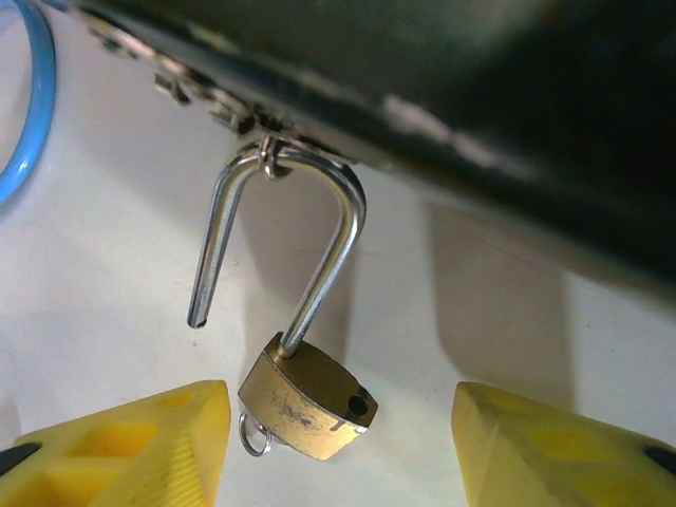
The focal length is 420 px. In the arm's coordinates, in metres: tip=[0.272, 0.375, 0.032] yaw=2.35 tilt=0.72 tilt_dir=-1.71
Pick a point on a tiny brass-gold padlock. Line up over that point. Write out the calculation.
Tiny brass-gold padlock: at (306, 401)
Where the gripper would land: (341, 401)
Offset right in the picture ≈ -0.006 m
Offset up in the picture ≈ 0.001 m
Picture right, in the arm's axes = (cos(yaw), sin(yaw)) = (cos(2.35), sin(2.35)) = (-0.703, 0.711)
Picture up, in the arm's axes = (-sin(yaw), cos(yaw)) = (-0.711, -0.703)
Move = offset right × picture right + offset up × picture up = -0.006 × (-0.703, 0.711) + 0.001 × (-0.711, -0.703) = (0.004, -0.005) m
Target = tip + move = (0.272, 0.375) + (0.004, -0.005) = (0.276, 0.370) m
Distance to move = √(0.004² + (-0.005)²) = 0.006 m
Lined up before the move (within 0.02 m)? 0.006 < 0.02, so yes
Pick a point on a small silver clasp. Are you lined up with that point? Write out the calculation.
Small silver clasp: at (273, 158)
Where the gripper would land: (341, 401)
Offset right in the picture ≈ 0.009 m, after correcting for the viewing angle (in raw pixels, the point is left of the landing spot)
Offset up in the picture ≈ 0.045 m
Picture right, in the arm's axes = (cos(yaw), sin(yaw)) = (cos(2.35), sin(2.35)) = (-0.703, 0.711)
Picture up, in the arm's axes = (-sin(yaw), cos(yaw)) = (-0.711, -0.703)
Move = offset right × picture right + offset up × picture up = 0.009 × (-0.703, 0.711) + 0.045 × (-0.711, -0.703) = (-0.038, -0.025) m
Target = tip + move = (0.272, 0.375) + (-0.038, -0.025) = (0.234, 0.350) m
Distance to move = √((-0.038)² + (-0.025)²) = 0.045 m
Lined up (within 0.02 m)? 0.045 ≥ 0.02, so no
